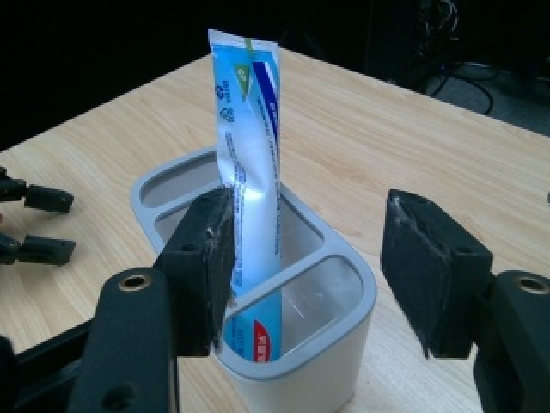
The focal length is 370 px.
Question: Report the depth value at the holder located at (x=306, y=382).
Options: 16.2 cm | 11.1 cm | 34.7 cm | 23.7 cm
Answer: 16.2 cm

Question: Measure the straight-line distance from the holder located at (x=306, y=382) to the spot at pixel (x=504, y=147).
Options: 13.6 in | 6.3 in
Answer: 13.6 in

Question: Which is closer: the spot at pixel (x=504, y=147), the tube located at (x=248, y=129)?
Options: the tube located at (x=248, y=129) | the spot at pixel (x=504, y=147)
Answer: the tube located at (x=248, y=129)

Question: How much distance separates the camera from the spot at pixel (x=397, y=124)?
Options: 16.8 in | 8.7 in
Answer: 16.8 in

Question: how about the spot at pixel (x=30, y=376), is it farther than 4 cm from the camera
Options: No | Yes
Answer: Yes

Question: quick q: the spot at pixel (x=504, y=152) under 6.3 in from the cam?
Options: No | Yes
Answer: No

